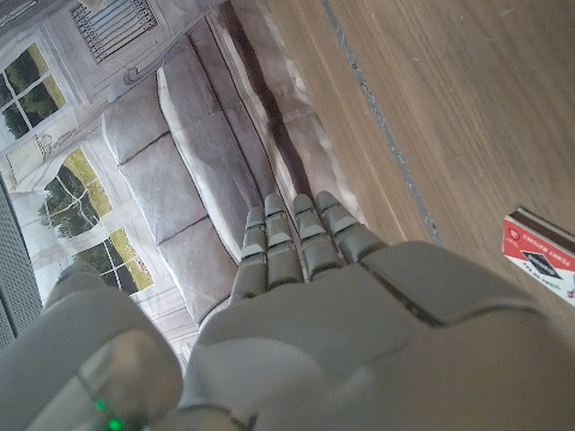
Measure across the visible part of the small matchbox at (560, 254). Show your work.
True size ≈ 3.4 cm
Endpoints: (544, 285), (571, 234)
Size in pixels = √((571 - 544)² + (285 - 234)²) = 58 px
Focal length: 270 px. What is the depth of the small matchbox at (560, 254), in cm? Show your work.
Distance = focal length × true size / size in pixels = 270 × 3.4 / 58 = 15.8 cm
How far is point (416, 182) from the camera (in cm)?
30.3
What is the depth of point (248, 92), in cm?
58.7
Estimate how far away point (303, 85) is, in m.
0.60
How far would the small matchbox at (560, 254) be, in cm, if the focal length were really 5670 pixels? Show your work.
Distance = focal length × true size / size in pixels = 5670 × 3.4 / 58 = 332.4 cm
